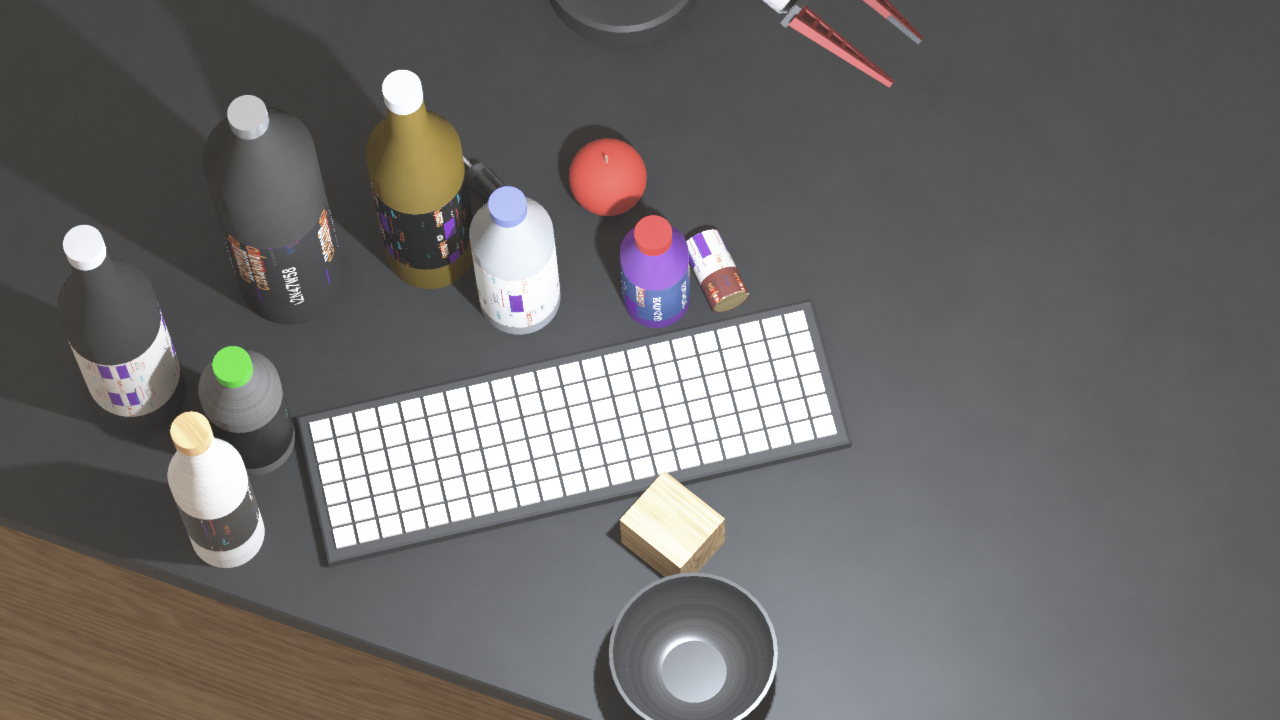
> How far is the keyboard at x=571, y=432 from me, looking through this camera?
roughly 3.18 m
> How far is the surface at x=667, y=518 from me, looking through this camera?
roughly 3.11 m
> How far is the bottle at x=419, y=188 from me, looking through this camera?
roughly 3.07 m
